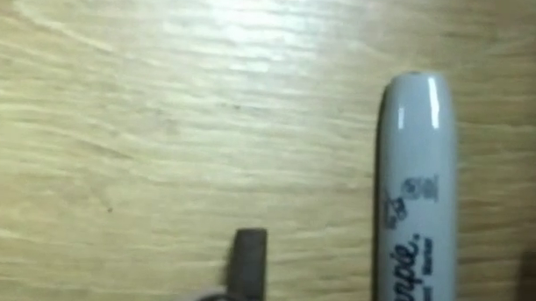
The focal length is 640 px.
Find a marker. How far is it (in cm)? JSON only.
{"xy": [417, 138], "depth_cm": 15.7}
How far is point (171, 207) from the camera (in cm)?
16.7
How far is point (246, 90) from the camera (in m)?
0.166
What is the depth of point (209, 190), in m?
0.167
